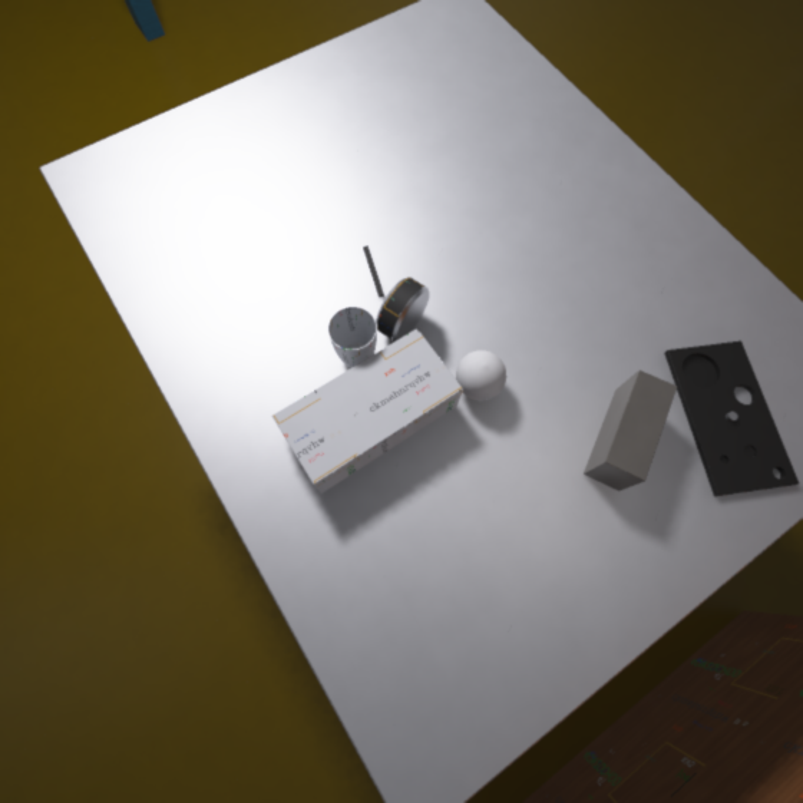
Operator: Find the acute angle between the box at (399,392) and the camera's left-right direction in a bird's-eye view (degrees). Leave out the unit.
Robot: 34
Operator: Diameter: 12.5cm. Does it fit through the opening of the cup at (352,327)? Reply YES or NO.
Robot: NO
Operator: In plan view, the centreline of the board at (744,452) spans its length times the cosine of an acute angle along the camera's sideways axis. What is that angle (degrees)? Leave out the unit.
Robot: 82
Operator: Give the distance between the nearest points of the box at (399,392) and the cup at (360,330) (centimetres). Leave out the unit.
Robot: 0.7
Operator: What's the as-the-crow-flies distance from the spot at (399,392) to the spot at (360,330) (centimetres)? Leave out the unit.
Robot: 12.1
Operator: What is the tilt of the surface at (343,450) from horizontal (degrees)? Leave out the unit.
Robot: 0
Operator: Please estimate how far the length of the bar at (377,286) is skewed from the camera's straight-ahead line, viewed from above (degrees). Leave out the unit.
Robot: 19
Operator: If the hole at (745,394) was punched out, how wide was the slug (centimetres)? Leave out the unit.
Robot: 2.9
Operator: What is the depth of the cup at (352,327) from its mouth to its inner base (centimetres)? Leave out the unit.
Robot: 8.2
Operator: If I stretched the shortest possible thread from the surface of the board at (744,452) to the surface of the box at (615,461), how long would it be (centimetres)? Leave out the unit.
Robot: 4.5
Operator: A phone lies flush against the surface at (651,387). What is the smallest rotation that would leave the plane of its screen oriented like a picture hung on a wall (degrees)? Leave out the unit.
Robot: 90
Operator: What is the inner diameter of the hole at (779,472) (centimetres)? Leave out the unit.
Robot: 1.6
